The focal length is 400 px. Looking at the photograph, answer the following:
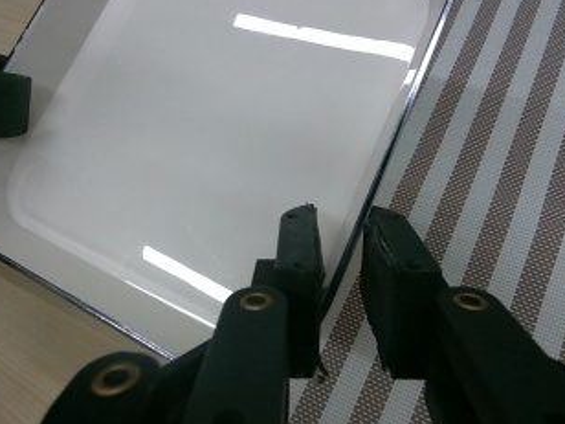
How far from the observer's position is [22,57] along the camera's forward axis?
0.519 ft

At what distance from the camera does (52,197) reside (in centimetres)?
16.1

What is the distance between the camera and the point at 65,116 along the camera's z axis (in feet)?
0.542

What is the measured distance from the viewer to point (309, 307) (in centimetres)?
7.5

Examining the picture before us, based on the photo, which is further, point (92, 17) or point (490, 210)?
point (490, 210)

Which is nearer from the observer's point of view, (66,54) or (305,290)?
(305,290)

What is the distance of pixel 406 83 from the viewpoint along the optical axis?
112 millimetres

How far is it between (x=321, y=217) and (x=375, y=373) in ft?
0.329

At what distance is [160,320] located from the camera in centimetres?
11.9

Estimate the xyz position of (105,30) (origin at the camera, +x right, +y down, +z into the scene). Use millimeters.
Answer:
(-73, -75, 168)

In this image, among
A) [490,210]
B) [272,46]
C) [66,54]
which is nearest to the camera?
[272,46]

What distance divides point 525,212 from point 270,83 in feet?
0.461

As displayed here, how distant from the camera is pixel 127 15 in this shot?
0.553ft

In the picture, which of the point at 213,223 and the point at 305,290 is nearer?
the point at 305,290

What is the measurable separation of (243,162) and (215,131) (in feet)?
0.059

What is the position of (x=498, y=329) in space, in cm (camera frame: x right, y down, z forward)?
(3.4, 1.8, 6.0)

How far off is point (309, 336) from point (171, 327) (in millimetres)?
55

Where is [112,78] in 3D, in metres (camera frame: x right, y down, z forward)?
(-0.067, -0.053, 0.161)

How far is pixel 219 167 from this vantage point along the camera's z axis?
0.428ft

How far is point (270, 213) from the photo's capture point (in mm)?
116

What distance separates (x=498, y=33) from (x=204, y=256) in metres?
0.231

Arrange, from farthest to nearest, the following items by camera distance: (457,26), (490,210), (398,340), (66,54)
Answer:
(457,26)
(490,210)
(66,54)
(398,340)
